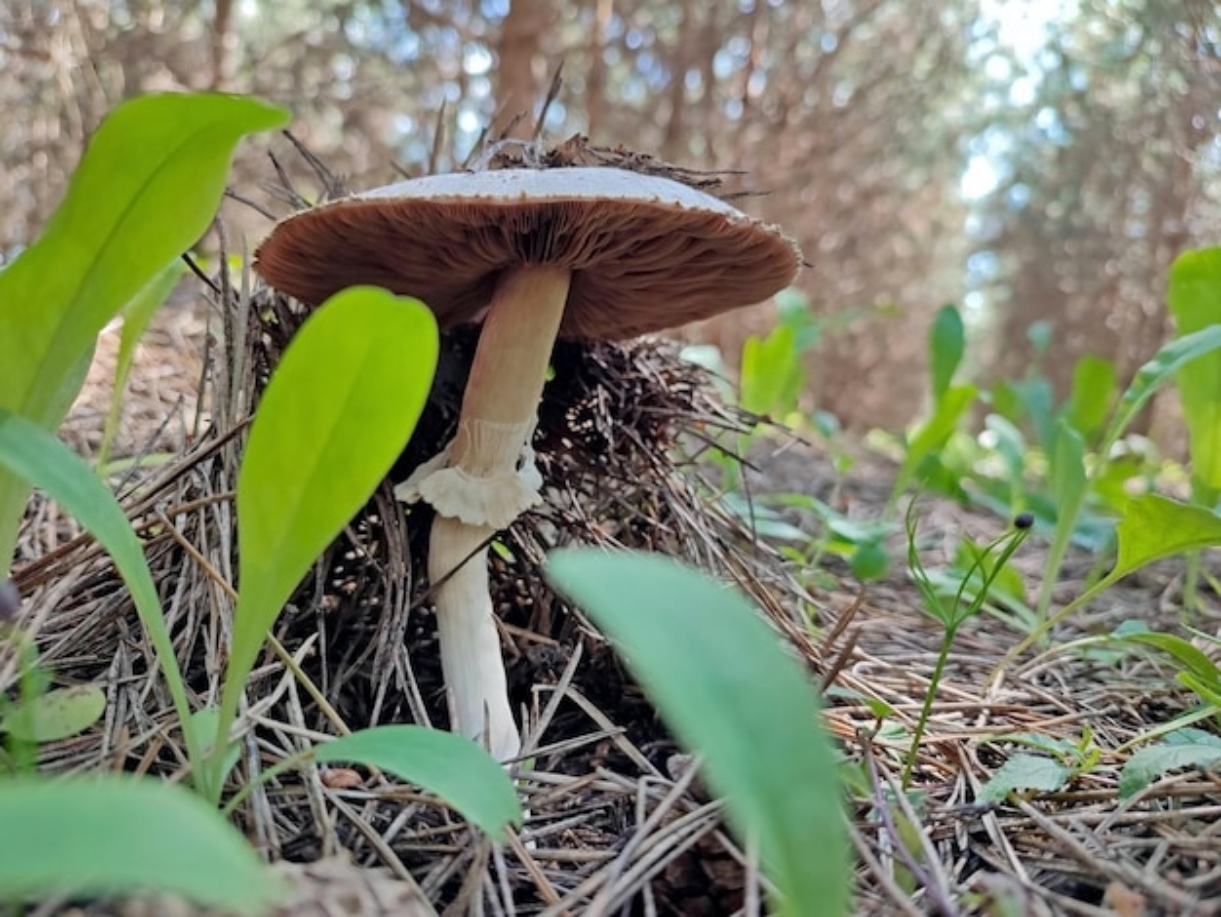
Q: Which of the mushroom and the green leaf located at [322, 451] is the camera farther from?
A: mushroom
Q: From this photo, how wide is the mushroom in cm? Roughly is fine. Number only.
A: 10
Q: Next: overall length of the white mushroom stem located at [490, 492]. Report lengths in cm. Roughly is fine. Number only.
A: 9
